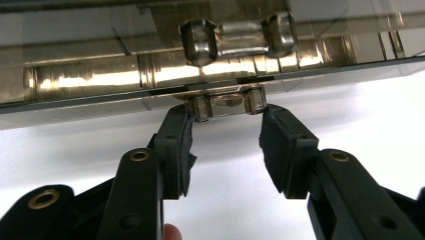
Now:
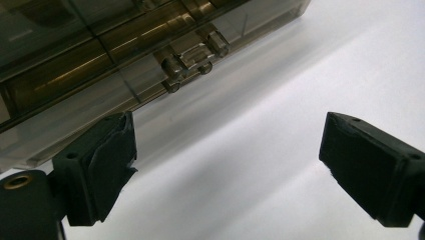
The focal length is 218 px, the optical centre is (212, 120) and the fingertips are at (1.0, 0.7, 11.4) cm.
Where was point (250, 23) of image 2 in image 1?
[299, 86]
